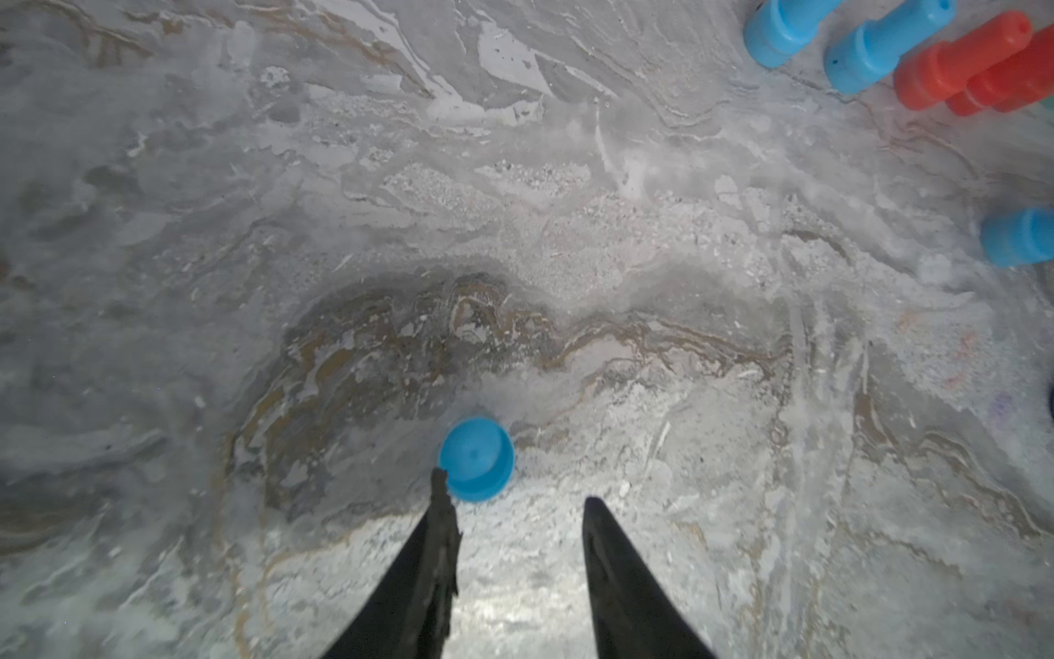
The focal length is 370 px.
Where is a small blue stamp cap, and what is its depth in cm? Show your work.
Pixel: (477, 459)
Opposite edges: (447, 472), (513, 444)
Apparent size = sqrt((513 - 447)^2 + (472 - 444)^2) = 72 px
Physical size: about 2.4 cm
Depth = focal length * physical size / apparent size = 370 * 2.4 / 72 = 12.3 cm
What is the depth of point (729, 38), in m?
0.176
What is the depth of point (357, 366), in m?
0.129
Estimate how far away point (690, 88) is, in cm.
16.8
